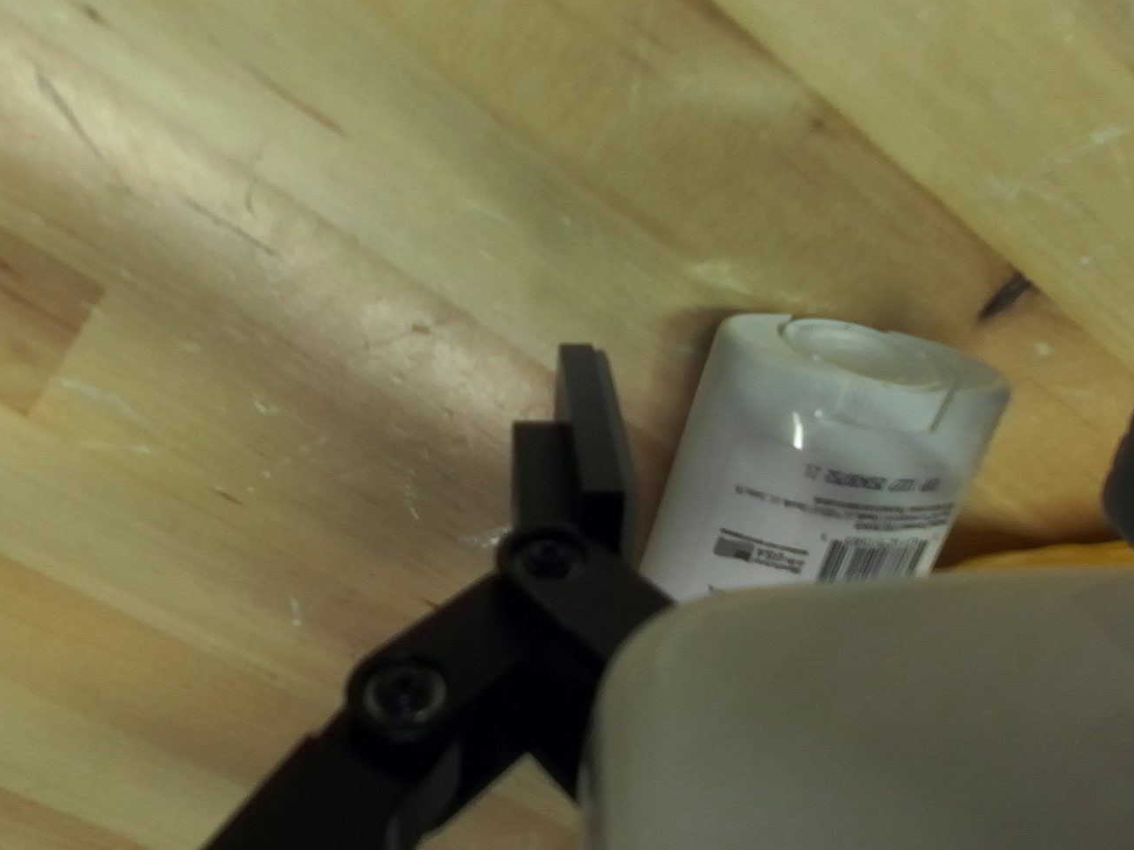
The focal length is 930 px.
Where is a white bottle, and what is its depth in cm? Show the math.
Location: (846, 412)
Edge pixels: (684, 431), (953, 519)
Size in pixels = sqrt((953 - 684)^2 + (519 - 431)^2) = 283 px
True size: about 5.2 cm
Distance from the camera = focal length * true size / size in pixels = 930 * 5.2 / 283 = 17.1 cm
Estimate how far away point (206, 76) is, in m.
0.157
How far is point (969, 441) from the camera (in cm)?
16.3
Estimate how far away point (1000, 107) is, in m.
0.165
